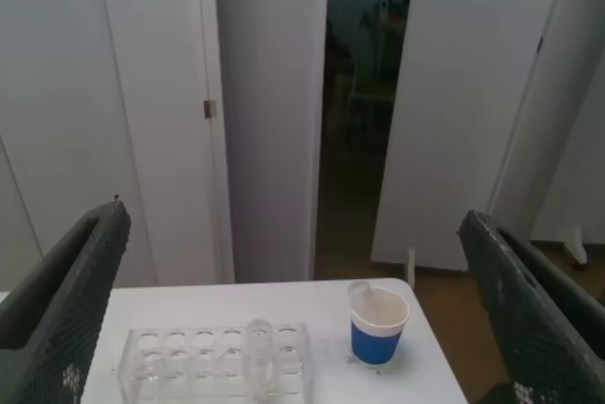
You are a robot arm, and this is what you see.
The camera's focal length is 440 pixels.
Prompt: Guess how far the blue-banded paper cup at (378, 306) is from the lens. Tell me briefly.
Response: Looks like 58.8cm.

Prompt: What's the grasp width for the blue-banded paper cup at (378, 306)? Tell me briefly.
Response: About 6.8cm, judging by the image.

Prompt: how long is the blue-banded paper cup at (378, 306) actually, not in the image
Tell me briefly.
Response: around 10.3cm

